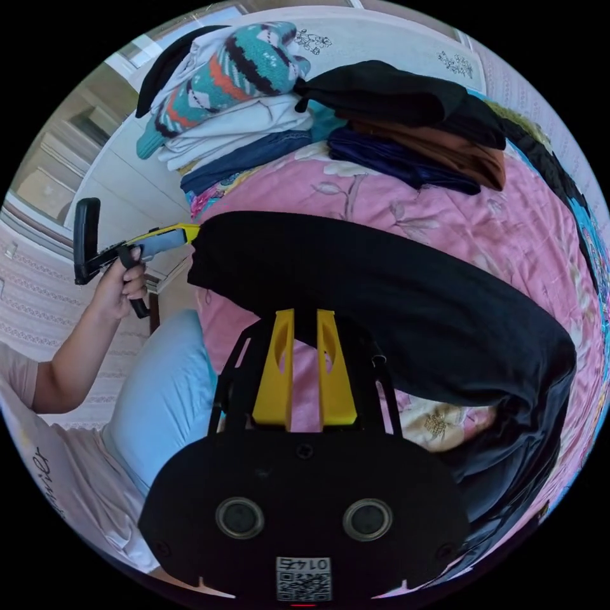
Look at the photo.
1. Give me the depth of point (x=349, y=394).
It's about 6.7 cm away.
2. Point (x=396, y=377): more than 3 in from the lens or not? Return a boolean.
True
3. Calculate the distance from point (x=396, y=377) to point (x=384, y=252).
Close to 11.2 cm.
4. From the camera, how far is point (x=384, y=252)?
About 15.4 cm.
